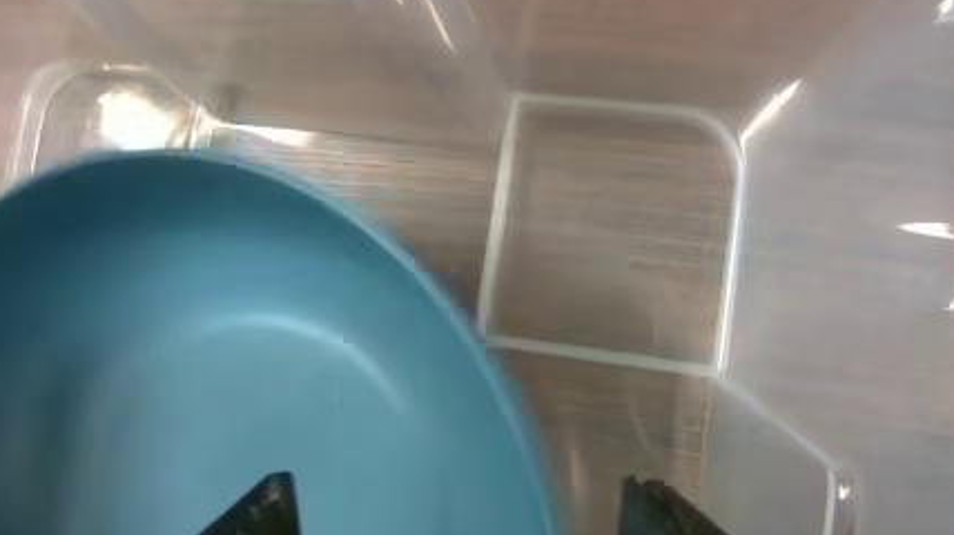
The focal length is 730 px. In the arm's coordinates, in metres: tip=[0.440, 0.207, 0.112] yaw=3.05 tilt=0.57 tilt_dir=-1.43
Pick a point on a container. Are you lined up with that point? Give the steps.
Container: pixel (705, 85)
Going straight down, the gripper lands at: (542, 412)
Offset right in the picture ≈ 0.050 m
Offset up in the picture ≈ 0.099 m
Picture right, in the arm's axes = (cos(yaw), sin(yaw)) = (cos(3.05), sin(3.05)) = (-0.996, 0.091)
Picture up, in the arm's axes = (-sin(yaw), cos(yaw)) = (-0.091, -0.996)
Move = offset right × picture right + offset up × picture up = 0.050 × (-0.996, 0.091) + 0.099 × (-0.091, -0.996) = (-0.059, -0.094) m
Target = tip + move = (0.440, 0.207) + (-0.059, -0.094) = (0.381, 0.113) m
Distance to move = √((-0.059)² + (-0.094)²) = 0.111 m
Lined up (within 0.02 m)? 0.111 ≥ 0.02, so no
